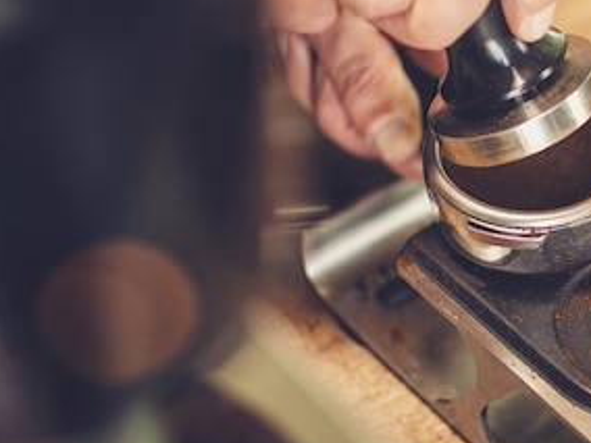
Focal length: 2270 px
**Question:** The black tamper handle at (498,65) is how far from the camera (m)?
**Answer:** 0.744

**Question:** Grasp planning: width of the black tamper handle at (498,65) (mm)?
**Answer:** 43

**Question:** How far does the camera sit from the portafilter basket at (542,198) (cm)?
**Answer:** 76.2

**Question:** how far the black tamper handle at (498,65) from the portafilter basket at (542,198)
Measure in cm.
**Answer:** 5.0

